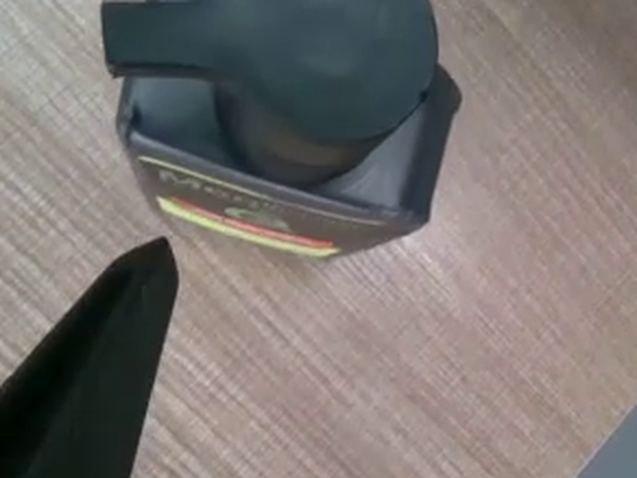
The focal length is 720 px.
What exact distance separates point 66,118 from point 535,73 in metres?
0.15

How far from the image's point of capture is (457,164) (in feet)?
0.79

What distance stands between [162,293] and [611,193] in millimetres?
186

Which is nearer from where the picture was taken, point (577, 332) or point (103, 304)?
point (103, 304)

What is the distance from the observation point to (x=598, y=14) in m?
0.25

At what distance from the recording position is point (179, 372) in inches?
8.62

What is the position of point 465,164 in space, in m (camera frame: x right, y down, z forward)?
(0.050, -0.025, 0.240)

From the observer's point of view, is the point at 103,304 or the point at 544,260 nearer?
the point at 103,304

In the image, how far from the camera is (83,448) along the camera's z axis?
8.8cm

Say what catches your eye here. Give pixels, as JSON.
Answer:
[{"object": "dark bottle", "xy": [293, 90]}]

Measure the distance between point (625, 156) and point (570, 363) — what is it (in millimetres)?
78

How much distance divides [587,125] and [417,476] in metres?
0.14

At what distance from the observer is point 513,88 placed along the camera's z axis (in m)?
0.25

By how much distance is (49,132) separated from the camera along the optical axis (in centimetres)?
21.9

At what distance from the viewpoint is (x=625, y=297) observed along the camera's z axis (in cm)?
24.7

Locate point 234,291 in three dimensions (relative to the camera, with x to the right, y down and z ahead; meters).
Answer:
(-0.025, 0.016, 0.224)

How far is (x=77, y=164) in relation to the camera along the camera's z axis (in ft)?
0.72
